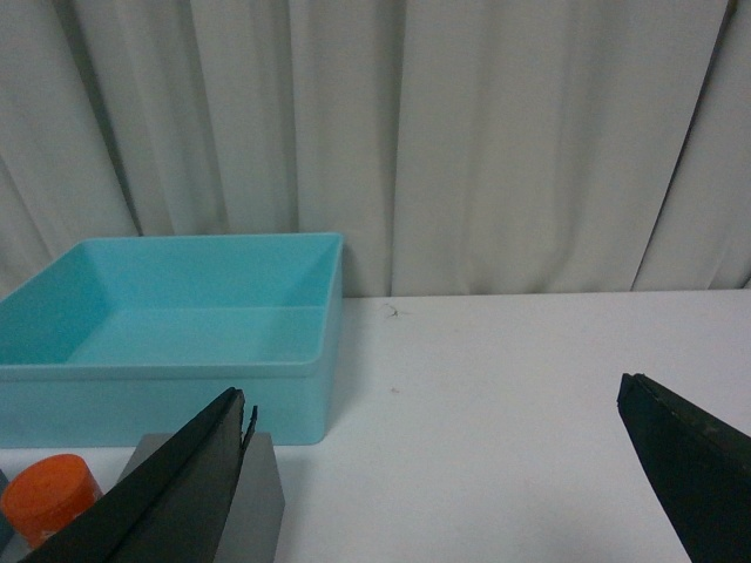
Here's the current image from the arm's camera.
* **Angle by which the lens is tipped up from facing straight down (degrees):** 59
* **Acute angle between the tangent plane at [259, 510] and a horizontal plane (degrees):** 89
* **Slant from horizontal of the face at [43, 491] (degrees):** 1
